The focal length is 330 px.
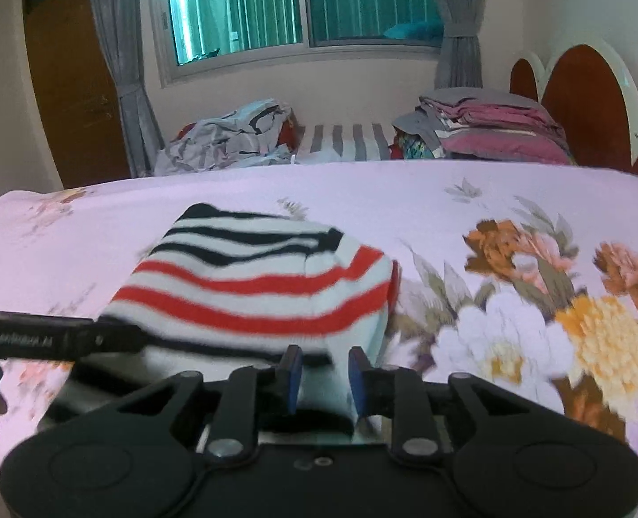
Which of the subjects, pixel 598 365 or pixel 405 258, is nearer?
pixel 598 365

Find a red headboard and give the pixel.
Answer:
[585,103]

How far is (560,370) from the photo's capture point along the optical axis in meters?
0.191

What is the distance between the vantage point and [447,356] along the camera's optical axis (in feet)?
0.732

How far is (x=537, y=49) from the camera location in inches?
43.74

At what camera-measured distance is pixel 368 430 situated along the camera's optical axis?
18.6 cm

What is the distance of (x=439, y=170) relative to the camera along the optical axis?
46.0 cm

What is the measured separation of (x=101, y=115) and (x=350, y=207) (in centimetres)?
206.1

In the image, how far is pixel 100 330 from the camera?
0.166 meters

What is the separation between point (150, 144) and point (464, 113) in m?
1.674

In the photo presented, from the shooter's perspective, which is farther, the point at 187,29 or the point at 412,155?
the point at 187,29

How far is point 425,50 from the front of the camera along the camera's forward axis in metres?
1.451

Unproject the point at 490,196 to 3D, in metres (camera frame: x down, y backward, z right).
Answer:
(-0.086, -0.392, 0.227)

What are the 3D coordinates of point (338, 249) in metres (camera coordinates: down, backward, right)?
(-0.008, -0.277, 0.017)

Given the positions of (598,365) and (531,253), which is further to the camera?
(531,253)

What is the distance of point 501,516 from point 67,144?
2619mm

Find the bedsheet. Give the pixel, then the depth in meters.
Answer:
[465, 205], 0.380 meters

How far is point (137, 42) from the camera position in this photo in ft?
4.478

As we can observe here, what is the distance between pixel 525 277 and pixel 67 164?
264.1cm
